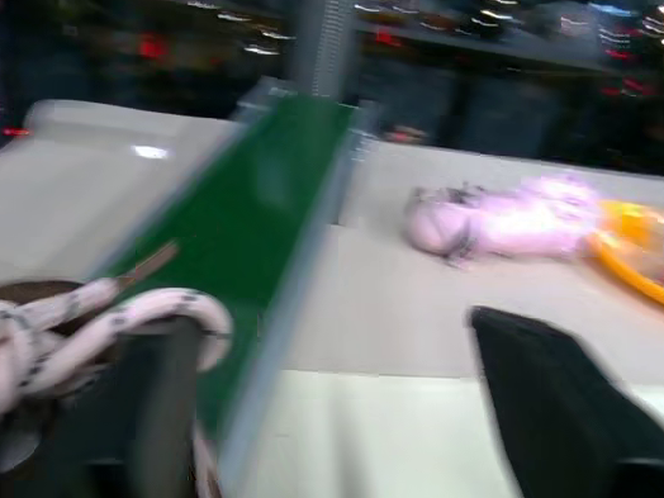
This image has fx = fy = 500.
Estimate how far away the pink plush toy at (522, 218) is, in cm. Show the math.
True span ≈ 14.7 cm
Opposite edges: (405, 225), (600, 214)
Span in pixels = √((600 - 405)² + (225 - 214)²) = 195 px
Distance = focal length × true span / span in pixels = 500 × 14.7 / 195 = 37.7 cm
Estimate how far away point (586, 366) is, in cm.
7.5
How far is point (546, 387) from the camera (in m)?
0.073
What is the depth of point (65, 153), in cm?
41.0
